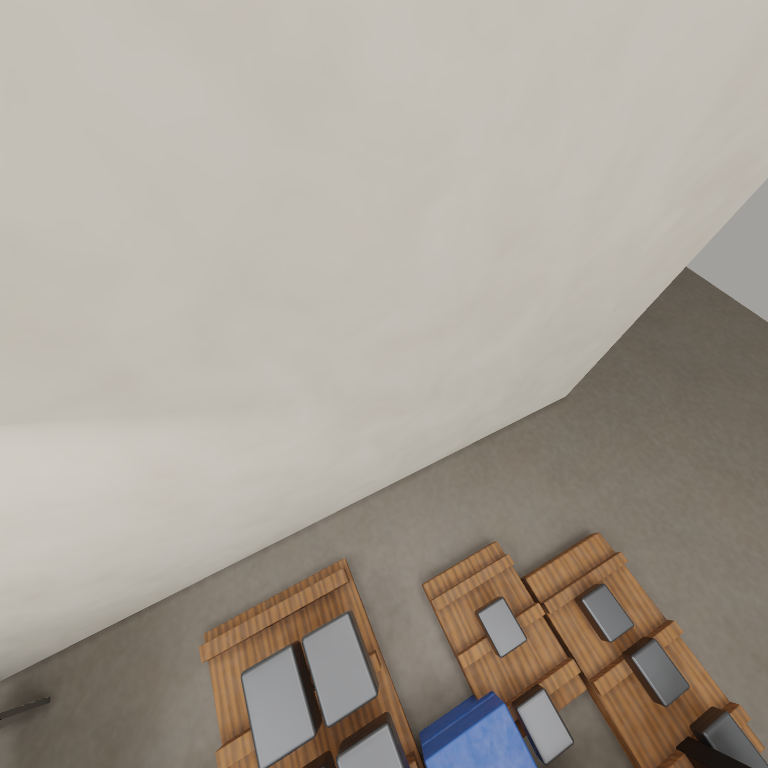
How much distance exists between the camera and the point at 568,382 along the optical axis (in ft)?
8.109

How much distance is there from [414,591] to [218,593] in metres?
1.244

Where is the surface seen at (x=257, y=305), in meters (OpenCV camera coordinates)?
(-0.265, -0.165, 0.695)

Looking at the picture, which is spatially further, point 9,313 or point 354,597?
point 354,597

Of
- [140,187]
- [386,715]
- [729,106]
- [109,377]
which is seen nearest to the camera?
[140,187]

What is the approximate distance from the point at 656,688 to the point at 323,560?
73.23 inches

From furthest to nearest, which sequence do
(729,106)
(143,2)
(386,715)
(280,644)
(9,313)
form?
(280,644) → (386,715) → (729,106) → (9,313) → (143,2)

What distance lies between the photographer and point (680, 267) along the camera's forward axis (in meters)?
1.649

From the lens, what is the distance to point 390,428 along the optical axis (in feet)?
5.172

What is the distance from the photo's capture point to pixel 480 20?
0.484m

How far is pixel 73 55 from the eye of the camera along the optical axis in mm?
348

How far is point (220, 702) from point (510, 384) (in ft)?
7.714

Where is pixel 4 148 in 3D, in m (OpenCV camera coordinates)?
(-0.430, -0.267, 0.376)

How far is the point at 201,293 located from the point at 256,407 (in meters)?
0.426

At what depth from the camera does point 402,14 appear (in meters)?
0.440

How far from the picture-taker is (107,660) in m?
1.938

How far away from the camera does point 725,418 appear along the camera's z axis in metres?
2.682

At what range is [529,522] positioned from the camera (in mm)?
2296

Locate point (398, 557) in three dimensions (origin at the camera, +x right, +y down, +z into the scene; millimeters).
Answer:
(96, 1149, 2195)

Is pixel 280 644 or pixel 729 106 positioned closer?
pixel 729 106

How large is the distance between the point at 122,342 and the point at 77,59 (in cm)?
41.5

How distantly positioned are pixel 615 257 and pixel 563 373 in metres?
1.089

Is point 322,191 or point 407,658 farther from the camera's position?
point 407,658
